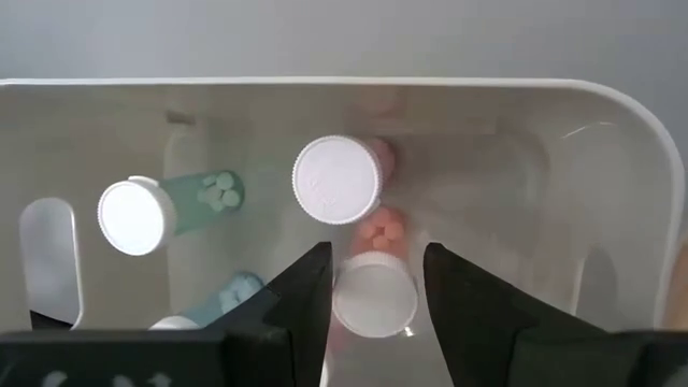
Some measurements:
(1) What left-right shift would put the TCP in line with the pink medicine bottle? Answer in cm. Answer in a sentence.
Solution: The arm's lateral step to align the jaws with the pink medicine bottle is 0.3 cm to the left.
